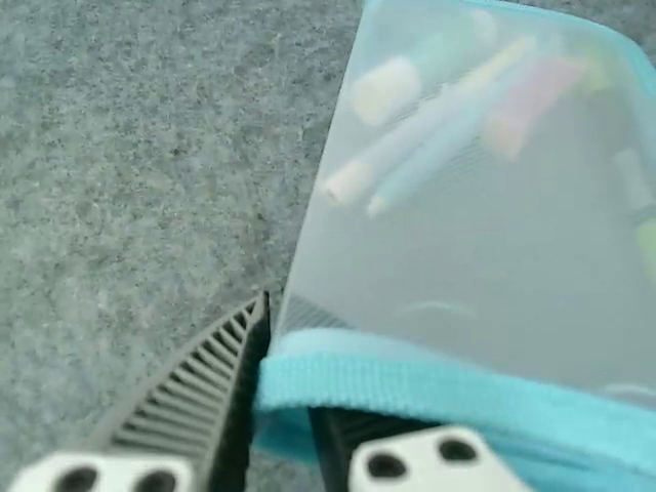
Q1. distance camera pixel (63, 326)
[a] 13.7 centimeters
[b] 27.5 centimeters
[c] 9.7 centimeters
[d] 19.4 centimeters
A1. d

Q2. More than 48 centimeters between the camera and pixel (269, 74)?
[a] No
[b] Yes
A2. a

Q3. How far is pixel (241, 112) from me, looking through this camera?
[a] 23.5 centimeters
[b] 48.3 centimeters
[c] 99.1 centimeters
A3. a

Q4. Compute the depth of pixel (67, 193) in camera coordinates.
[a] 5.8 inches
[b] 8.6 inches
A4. b

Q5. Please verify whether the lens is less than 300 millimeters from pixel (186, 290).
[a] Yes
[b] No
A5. a

